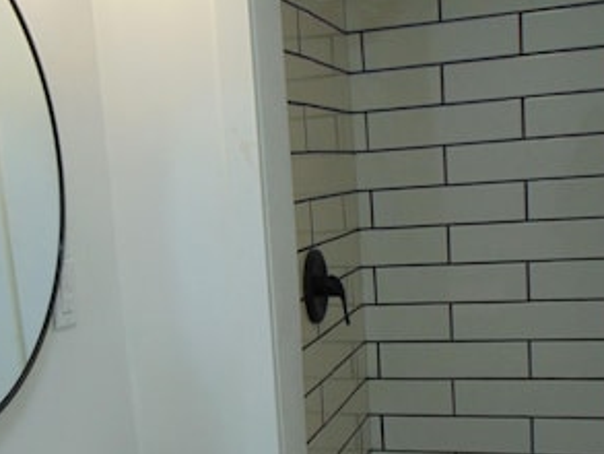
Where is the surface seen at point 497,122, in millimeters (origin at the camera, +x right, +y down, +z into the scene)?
(478, -250, 2173)

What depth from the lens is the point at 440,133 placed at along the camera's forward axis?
2.21m

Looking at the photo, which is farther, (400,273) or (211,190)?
(400,273)

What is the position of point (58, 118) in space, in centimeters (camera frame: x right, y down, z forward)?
(-40, -18, 137)

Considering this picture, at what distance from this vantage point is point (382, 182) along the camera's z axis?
2.25 m

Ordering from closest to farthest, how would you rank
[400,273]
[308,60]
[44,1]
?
1. [44,1]
2. [308,60]
3. [400,273]

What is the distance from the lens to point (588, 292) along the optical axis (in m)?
2.15

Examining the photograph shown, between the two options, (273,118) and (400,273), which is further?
(400,273)

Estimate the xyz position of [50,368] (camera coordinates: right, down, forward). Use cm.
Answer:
(-40, 23, 130)

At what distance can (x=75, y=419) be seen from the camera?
134 cm

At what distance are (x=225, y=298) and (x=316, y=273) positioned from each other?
409mm

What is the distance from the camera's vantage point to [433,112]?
221 centimetres

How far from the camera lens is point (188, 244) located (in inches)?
58.1

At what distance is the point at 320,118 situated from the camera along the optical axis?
1971mm

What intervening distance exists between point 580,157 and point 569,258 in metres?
0.25

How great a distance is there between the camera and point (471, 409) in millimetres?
2232

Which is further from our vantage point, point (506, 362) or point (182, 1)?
point (506, 362)

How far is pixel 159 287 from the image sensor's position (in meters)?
1.50

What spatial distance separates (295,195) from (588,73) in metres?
0.83

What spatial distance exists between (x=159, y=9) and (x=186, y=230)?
0.38 m

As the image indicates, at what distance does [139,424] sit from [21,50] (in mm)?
690

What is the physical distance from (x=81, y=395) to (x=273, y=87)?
2.04 ft

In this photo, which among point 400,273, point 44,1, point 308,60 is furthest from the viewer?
point 400,273
